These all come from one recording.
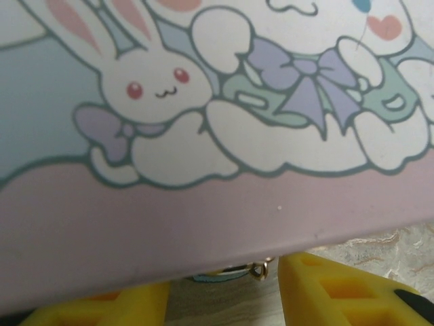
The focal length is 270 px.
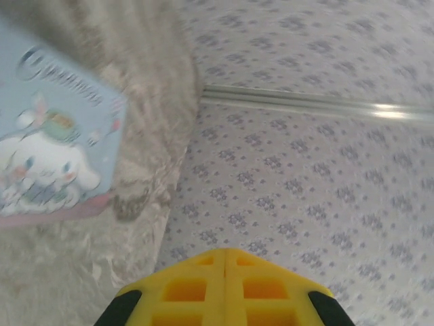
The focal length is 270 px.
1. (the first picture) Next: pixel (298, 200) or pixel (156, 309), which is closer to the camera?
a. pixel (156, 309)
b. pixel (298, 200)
b. pixel (298, 200)
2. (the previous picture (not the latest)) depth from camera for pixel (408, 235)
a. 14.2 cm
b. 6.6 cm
a. 14.2 cm
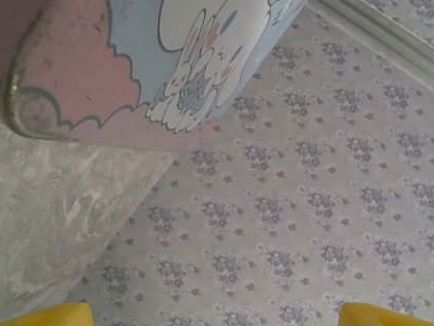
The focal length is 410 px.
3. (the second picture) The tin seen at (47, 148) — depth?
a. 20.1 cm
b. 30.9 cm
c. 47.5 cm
a. 20.1 cm
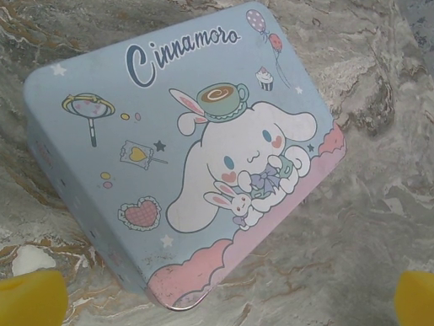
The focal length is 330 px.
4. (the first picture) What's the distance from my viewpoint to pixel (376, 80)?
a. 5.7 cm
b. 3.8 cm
a. 5.7 cm
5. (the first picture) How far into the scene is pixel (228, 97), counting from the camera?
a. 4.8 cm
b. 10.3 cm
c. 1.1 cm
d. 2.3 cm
a. 4.8 cm
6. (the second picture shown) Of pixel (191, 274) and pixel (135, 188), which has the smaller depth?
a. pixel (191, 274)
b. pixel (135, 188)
a. pixel (191, 274)
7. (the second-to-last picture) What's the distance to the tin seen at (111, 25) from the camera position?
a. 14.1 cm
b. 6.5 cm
b. 6.5 cm
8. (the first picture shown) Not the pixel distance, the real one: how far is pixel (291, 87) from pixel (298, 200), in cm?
2.2 cm
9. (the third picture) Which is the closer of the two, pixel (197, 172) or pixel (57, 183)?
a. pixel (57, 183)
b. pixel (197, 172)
a. pixel (57, 183)
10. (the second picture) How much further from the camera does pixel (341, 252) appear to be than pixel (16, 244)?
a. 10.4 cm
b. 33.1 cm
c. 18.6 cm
b. 33.1 cm
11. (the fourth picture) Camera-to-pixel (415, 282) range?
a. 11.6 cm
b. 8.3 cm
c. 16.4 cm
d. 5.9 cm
b. 8.3 cm
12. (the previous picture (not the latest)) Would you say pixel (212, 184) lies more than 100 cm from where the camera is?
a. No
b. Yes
a. No
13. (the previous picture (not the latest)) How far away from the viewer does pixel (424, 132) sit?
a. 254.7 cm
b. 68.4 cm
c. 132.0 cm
b. 68.4 cm
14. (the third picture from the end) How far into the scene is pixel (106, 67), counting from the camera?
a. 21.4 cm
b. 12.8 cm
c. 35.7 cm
c. 35.7 cm
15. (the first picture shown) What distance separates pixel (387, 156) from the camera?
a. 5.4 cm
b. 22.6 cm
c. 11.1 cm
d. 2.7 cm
a. 5.4 cm
